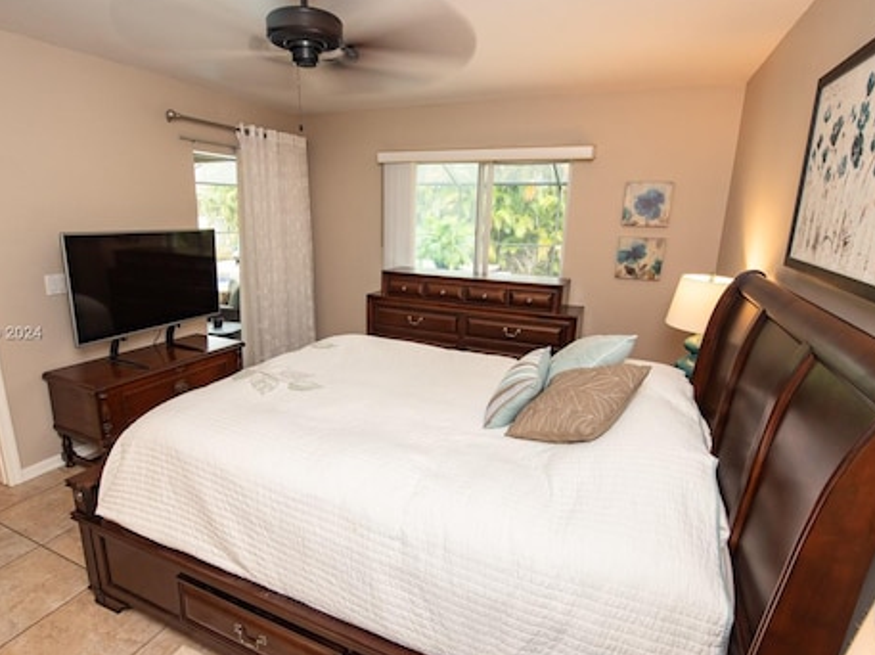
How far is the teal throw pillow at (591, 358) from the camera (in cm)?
191.0
